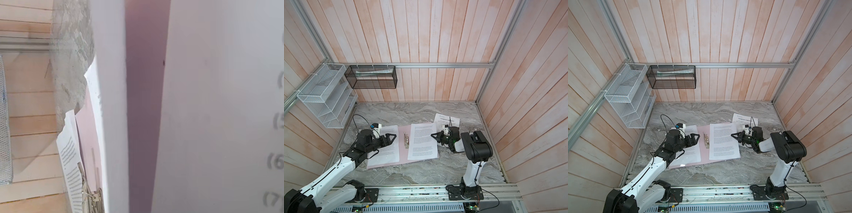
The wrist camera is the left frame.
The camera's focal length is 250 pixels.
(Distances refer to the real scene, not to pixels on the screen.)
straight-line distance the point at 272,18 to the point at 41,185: 801 mm.
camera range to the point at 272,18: 72 mm.
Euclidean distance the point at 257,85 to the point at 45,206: 802 mm.
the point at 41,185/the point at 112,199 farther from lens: The point at 41,185.
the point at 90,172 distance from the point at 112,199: 262 mm.
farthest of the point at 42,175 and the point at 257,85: The point at 42,175.
